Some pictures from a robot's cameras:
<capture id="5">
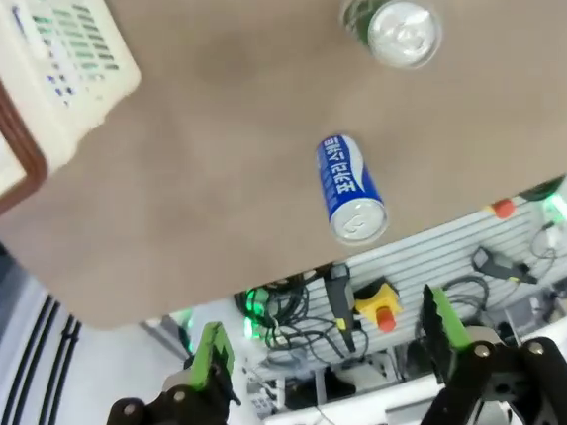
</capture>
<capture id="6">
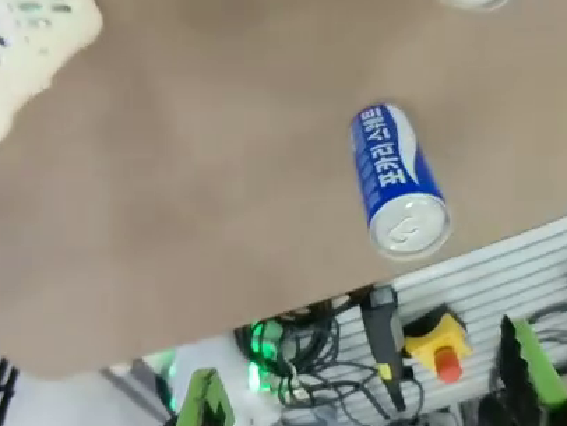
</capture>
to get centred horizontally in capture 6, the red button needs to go left.
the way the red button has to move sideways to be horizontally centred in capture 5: left.
